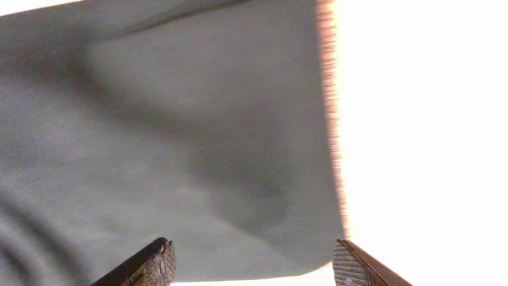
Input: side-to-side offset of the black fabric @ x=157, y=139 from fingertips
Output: left 5.1 cm
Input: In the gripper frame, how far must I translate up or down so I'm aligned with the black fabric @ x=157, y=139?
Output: up 1.6 cm
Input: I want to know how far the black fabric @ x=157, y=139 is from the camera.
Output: 14.5 cm
